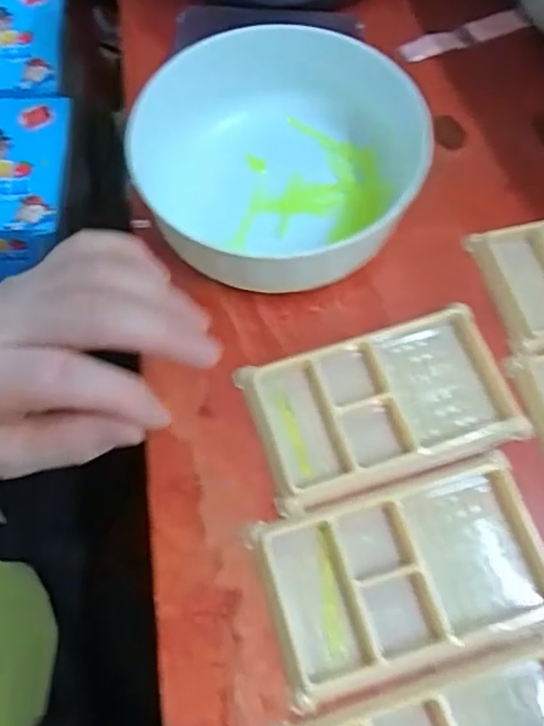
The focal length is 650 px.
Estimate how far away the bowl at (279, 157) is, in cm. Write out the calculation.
Edge pixels: (123, 150), (434, 150)
Real size ≈ 18.5 cm
Size in the image = 434 − 123 = 311 px
Distance from the camera = focal length × real size ÷ size in the image = 650 × 18.5 ÷ 311 = 38.7 cm
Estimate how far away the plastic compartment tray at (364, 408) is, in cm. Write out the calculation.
Edge pixels: (263, 445), (499, 368)
Real size ≈ 13.2 cm
Size in the image = √((499 − 263)² + (445 − 368)²) = 248 px
Distance from the camera = focal length × real size ÷ size in the image = 650 × 13.2 ÷ 248 = 34.6 cm
